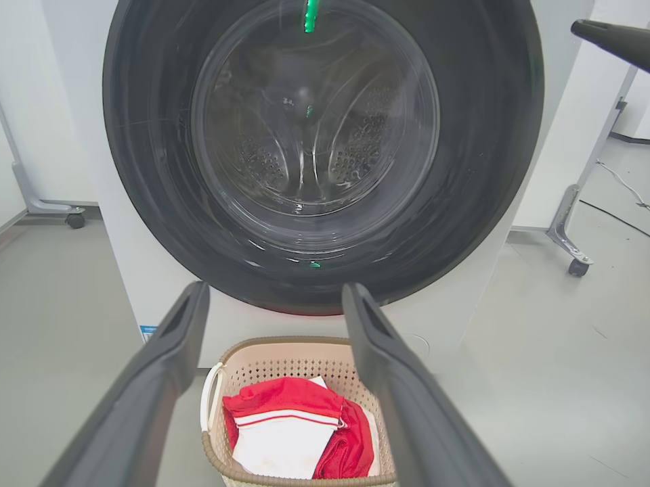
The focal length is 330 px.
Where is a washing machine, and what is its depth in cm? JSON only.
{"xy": [307, 130], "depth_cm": 43.3}
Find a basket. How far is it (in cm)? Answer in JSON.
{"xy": [263, 359], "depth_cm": 55.9}
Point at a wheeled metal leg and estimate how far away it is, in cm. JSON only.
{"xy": [581, 262], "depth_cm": 96.0}
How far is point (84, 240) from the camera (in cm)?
109.3
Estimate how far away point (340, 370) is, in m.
0.576
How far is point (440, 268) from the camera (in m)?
0.435
